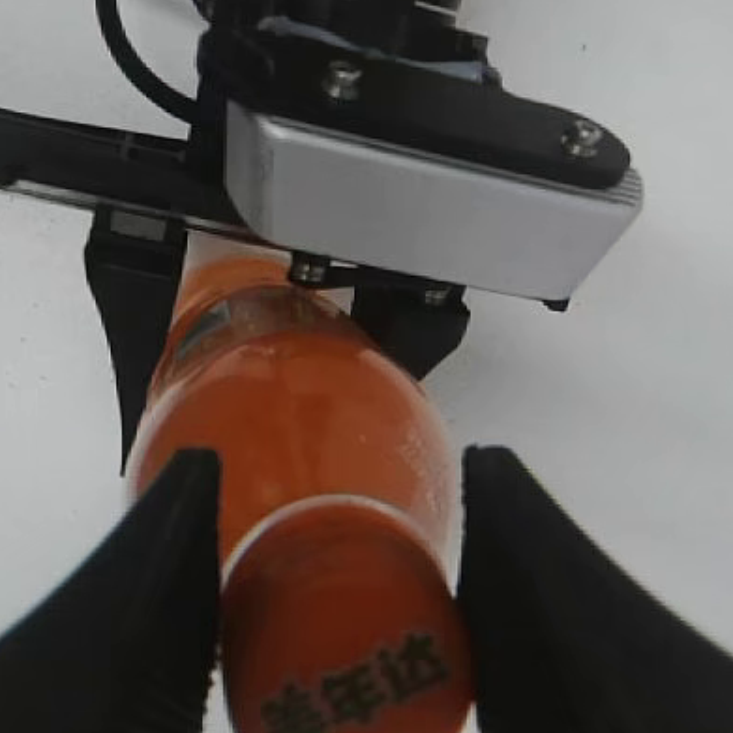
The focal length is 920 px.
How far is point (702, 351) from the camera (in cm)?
36.0
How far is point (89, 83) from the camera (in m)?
0.31
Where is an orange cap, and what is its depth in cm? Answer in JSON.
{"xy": [344, 642], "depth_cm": 9.9}
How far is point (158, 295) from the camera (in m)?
0.22
